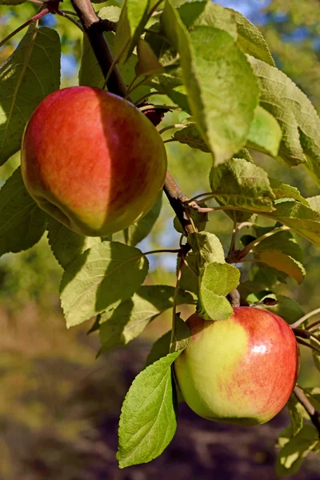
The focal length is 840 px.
### The spot at pixel (214,257) and the spot at pixel (226,41): which is further from the camera?
the spot at pixel (214,257)

### Tell me the distance from the camera to the leaf at pixel (148,414).
46.1 centimeters

### Is the separation between the apple at pixel (92,160) and the camera under 100 centimeters? Answer yes or no.
yes

### Find out if the spot at pixel (155,150) is farther than 20 centimeters from the camera
Answer yes or no.
yes

### Determine whether the spot at pixel (68,302) is positioned at a distance of less than 70 centimeters from the camera. Answer yes or no.
yes

### Distance, the apple at pixel (92,160) to the leaf at pixel (148,414)?
14.5 centimeters

